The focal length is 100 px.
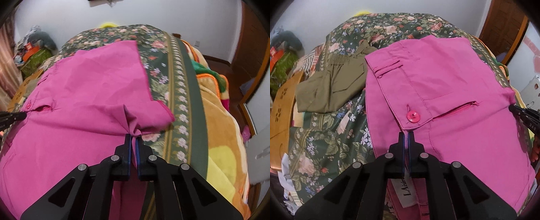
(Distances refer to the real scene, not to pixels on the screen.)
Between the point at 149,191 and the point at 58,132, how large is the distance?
156mm

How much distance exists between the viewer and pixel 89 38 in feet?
1.46

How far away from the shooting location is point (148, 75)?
0.19 m

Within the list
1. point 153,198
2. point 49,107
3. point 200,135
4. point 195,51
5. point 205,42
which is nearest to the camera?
point 153,198

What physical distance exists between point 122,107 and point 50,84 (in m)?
0.22

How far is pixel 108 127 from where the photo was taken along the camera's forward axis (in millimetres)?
128

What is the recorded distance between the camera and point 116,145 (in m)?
0.12

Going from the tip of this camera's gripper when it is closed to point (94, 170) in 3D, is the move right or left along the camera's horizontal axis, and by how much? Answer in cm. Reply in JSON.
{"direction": "left", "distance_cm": 3.0}

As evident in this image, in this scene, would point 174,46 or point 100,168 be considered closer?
point 100,168

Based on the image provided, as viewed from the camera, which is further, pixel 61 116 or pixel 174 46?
pixel 174 46

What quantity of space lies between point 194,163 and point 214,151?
5.2cm

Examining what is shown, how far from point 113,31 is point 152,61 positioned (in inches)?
18.97

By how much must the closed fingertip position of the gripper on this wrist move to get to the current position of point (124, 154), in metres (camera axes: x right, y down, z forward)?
(-0.007, 0.000, -0.046)

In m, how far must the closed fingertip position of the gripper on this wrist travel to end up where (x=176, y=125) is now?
0.07

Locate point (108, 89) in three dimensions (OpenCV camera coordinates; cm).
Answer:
(-4.1, -3.9, 17.5)

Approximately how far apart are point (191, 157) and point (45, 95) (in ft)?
0.99

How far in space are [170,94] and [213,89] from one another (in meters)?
0.13

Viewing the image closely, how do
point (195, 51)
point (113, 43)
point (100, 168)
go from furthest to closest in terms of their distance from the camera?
point (195, 51) > point (113, 43) > point (100, 168)

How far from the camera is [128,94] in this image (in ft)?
0.55

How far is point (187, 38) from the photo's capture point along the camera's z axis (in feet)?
3.55

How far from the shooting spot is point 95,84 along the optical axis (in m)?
0.19

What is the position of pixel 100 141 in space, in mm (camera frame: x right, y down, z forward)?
(-41, 38, 127)

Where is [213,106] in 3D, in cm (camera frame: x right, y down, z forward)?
(16.3, -1.2, 16.4)

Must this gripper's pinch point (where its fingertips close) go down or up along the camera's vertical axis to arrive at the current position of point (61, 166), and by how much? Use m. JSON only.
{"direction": "down", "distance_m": 0.040}

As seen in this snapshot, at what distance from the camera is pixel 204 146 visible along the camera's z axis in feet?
0.40

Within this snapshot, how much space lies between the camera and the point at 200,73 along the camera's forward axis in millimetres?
206

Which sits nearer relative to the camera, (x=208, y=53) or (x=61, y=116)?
(x=61, y=116)
